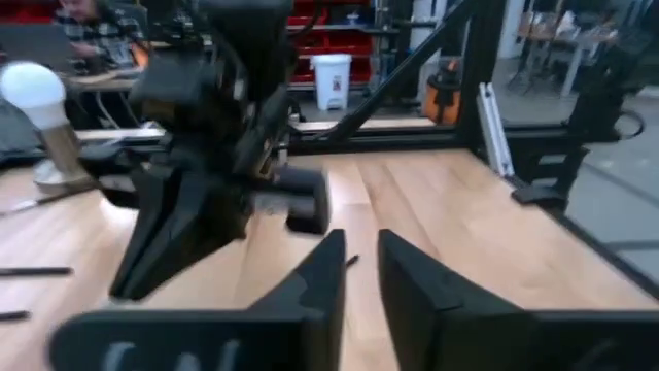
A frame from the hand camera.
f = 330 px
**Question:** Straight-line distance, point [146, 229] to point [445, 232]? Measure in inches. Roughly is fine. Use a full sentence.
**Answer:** A string stretched from point [146, 229] to point [445, 232] would measure 11 in.

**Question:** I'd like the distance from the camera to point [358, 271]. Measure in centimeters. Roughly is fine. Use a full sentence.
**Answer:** Point [358, 271] appears at a camera distance of 30 cm.

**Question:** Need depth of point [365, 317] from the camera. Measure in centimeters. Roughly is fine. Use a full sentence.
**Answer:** The camera sees point [365, 317] at a depth of 25 cm.

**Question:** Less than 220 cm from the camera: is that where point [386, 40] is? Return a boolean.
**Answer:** false

